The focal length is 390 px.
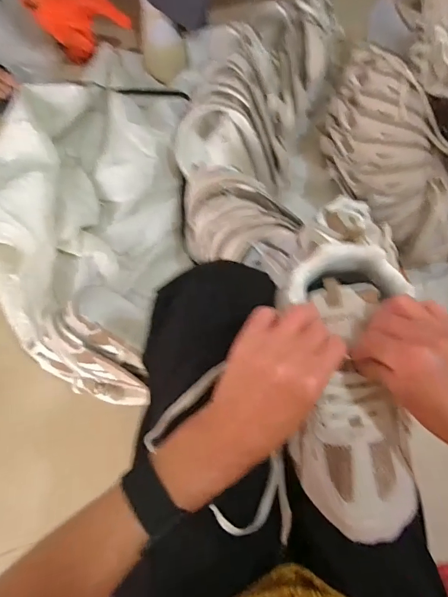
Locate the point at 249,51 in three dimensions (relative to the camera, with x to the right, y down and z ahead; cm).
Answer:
(4.8, -44.2, 69.5)

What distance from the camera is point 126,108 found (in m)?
0.80

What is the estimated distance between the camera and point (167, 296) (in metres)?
0.38

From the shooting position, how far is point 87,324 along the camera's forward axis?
625 mm

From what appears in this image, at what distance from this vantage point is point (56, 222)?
764 mm

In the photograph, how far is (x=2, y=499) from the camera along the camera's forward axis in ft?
2.94

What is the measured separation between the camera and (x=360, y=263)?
0.36m

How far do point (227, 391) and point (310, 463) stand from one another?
11.8 cm

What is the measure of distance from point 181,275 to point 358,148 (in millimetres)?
459

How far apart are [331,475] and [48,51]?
3.461 ft

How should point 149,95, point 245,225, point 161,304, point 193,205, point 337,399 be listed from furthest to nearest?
1. point 149,95
2. point 193,205
3. point 245,225
4. point 161,304
5. point 337,399

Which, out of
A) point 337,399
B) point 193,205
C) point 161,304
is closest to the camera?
point 337,399

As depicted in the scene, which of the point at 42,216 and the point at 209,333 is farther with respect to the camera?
the point at 42,216

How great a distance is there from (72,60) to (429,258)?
848mm

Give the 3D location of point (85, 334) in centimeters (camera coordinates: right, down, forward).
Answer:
(-20.9, 5.4, 62.4)

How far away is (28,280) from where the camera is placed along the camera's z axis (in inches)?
29.25

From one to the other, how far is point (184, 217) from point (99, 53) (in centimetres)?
43.3

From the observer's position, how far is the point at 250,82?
26.86 inches

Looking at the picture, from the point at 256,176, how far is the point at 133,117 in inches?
11.02

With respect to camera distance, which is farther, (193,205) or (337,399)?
(193,205)

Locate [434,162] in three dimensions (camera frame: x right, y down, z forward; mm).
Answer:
(361, -233, 634)

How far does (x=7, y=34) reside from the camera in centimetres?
89.5

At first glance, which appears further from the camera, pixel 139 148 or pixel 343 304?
pixel 139 148
